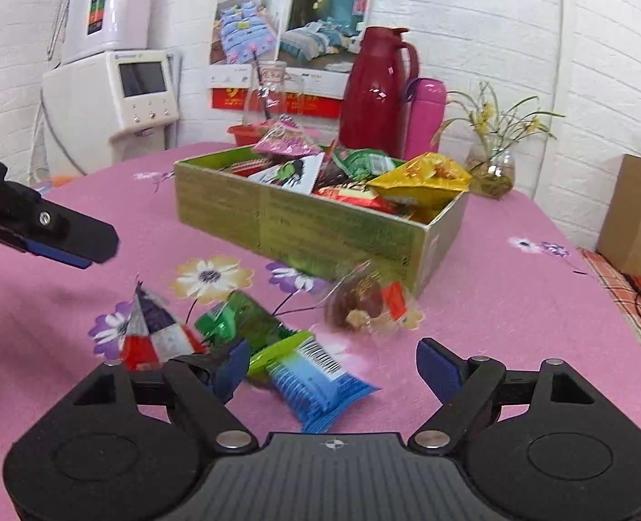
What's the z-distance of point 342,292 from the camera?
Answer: 21.3 cm
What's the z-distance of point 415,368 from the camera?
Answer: 19.6 cm
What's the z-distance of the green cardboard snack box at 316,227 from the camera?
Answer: 25.9 cm
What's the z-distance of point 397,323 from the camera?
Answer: 20.8 cm
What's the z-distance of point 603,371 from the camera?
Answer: 18.2 cm
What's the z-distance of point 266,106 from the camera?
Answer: 64.4 cm
